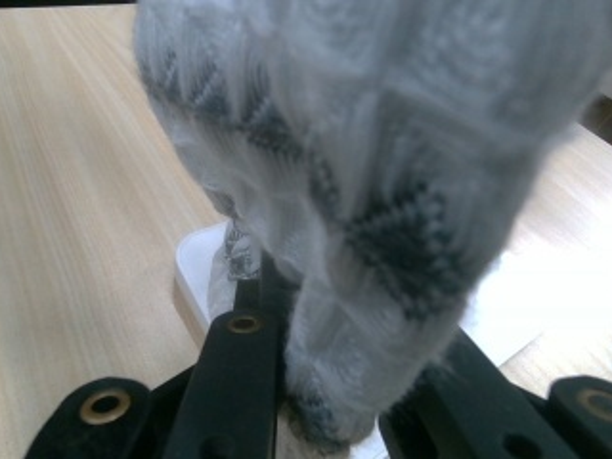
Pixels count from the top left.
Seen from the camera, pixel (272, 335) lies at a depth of 2.8 inches.
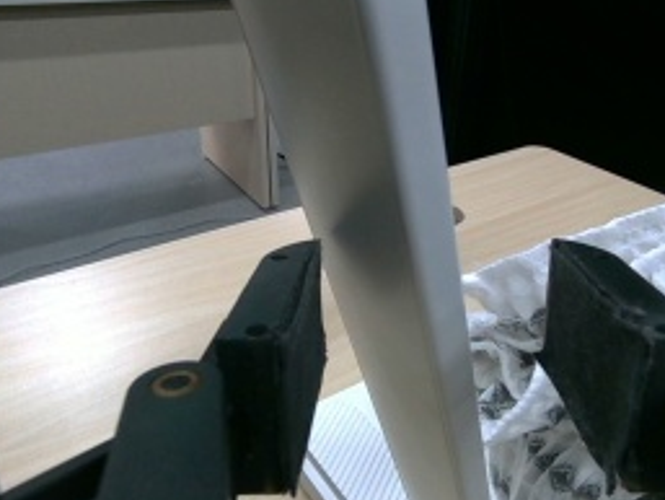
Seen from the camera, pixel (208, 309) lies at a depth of 16.7 inches.
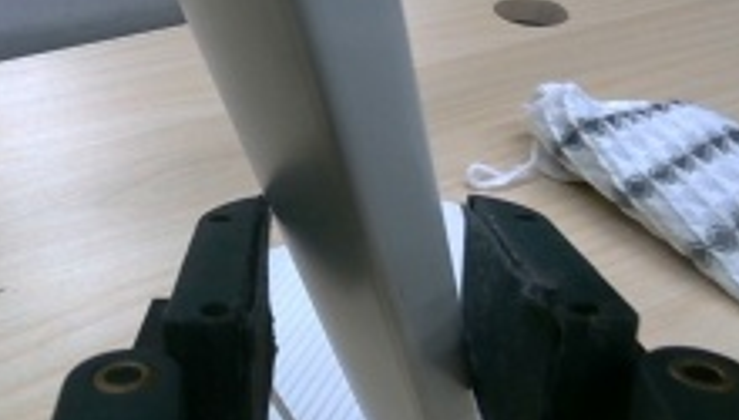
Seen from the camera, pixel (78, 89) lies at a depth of 15.6 inches.
